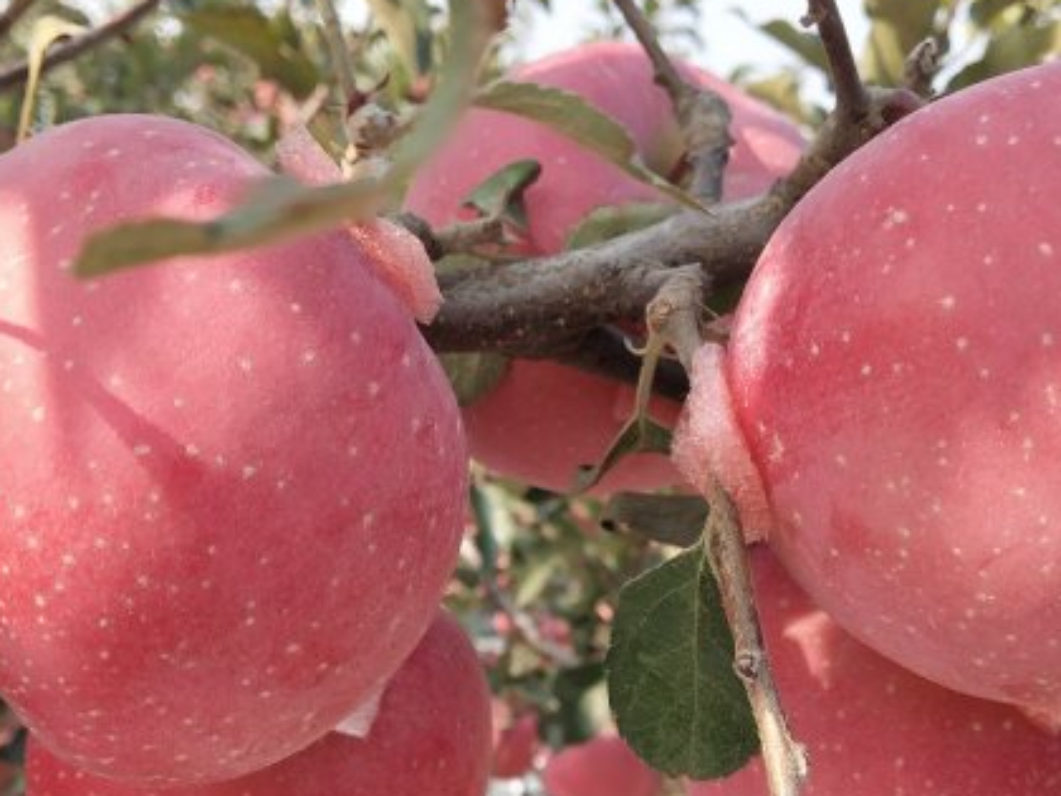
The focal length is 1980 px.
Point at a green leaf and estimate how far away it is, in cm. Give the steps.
Position in the image: (678, 673)
Edge pixels: (660, 564), (698, 777)
Apparent size = √((698 - 660)² + (777 - 564)²) = 216 px
Real size ≈ 3.0 cm
Distance from the camera = focal length × real size / apparent size = 1980 × 3.0 / 216 = 27.5 cm
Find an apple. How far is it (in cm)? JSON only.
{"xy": [1057, 370], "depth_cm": 23.1}
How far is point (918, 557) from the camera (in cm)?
24.0
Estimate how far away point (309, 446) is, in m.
0.237
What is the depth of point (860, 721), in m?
0.300
